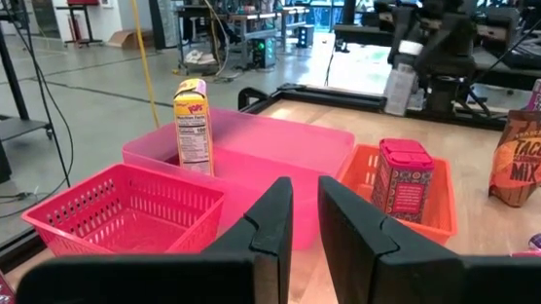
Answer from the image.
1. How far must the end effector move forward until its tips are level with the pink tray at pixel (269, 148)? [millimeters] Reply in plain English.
The forward distance from the fingertips along the approach axis to the pink tray at pixel (269, 148) is 375 mm.
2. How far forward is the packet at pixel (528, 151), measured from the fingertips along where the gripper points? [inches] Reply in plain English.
To be level with the packet at pixel (528, 151), the gripper must still advance 9.3 in.
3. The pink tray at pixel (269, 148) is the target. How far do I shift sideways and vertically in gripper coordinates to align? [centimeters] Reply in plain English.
Aligning the claw with the pink tray at pixel (269, 148) in the tool frame takes 1.8 cm left and 14.5 cm down.
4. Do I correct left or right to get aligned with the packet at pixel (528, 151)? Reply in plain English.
To center on the packet at pixel (528, 151), the arm must translate right.
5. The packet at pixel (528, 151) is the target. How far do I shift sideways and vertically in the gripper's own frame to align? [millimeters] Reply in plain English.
The alignment correction needed for the packet at pixel (528, 151) in the gripper frame is 286 mm right and 90 mm down.
